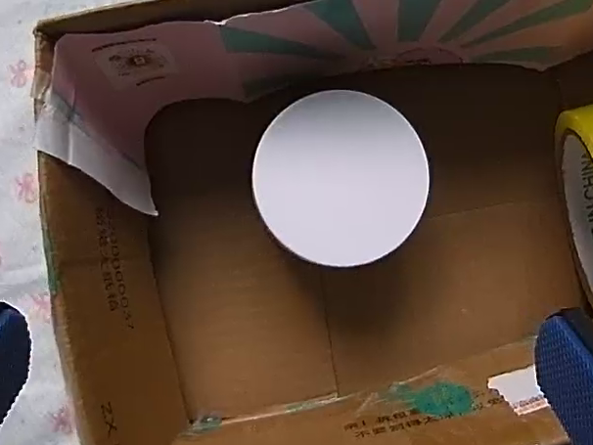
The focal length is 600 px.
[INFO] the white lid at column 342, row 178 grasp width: 0.068 m
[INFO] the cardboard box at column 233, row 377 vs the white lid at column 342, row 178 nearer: The white lid
